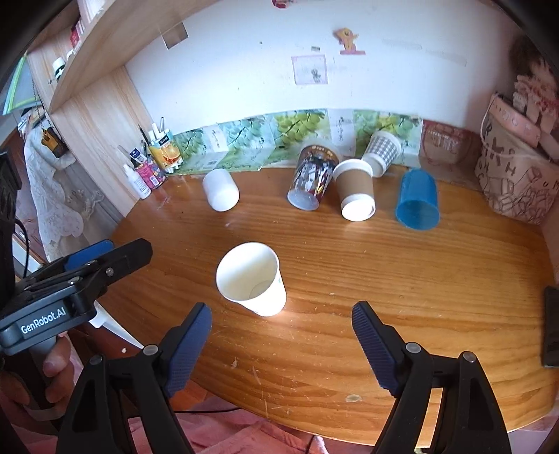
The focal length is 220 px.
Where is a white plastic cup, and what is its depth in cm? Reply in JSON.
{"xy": [220, 188], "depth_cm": 38.4}
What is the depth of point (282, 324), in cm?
26.6
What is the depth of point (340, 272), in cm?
28.9
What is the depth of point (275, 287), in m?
0.220
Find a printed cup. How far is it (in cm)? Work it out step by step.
Pixel: (317, 163)
Edge pixels: (295, 170), (328, 185)
Apparent size = √((328 - 295)² + (185 - 170)²) = 36 px
Physical size ≈ 5.9 cm
Distance = focal length · physical size / apparent size = 220 · 5.9 / 36 = 36.1 cm
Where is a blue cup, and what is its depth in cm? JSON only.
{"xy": [420, 188], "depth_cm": 27.0}
